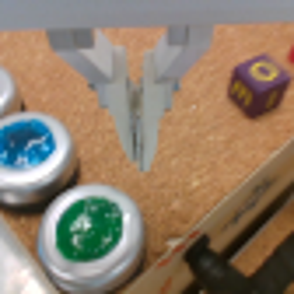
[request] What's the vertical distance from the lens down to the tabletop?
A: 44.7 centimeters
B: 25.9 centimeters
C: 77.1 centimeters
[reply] B
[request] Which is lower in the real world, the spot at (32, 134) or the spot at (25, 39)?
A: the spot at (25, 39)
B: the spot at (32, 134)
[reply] A
